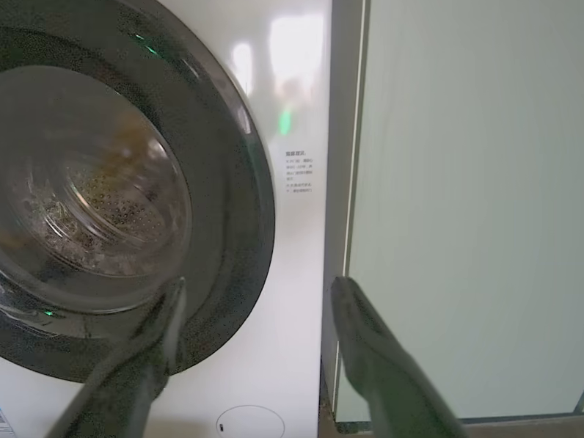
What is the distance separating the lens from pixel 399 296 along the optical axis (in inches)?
20.13

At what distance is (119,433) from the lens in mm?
76

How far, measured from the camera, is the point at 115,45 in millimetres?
333

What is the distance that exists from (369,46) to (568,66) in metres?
0.222

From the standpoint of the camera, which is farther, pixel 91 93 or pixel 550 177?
pixel 550 177

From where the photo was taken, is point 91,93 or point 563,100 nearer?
point 91,93

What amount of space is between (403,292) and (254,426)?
0.326 m

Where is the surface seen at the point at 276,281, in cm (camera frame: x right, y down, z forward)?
(-2.1, 8.2, 47.4)

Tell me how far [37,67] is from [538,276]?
66.5cm

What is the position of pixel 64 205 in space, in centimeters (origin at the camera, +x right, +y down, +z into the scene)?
(-28.9, -1.8, 43.2)

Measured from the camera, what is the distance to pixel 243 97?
1.262 ft

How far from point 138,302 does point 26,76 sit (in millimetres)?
292

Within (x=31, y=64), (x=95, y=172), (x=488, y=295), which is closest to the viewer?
(x=31, y=64)

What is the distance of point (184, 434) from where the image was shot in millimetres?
579

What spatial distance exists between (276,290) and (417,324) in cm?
21.3

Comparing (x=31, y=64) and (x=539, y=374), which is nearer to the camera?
(x=31, y=64)

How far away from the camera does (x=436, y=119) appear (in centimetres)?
42.6

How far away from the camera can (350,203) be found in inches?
17.89

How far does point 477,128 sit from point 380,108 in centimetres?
11.5

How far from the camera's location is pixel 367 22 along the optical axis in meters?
0.382

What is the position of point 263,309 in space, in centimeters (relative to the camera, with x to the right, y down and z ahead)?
(-4.0, 12.4, 48.9)

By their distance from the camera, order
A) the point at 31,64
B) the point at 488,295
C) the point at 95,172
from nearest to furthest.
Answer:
the point at 31,64
the point at 95,172
the point at 488,295

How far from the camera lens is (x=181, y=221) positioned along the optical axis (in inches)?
16.90
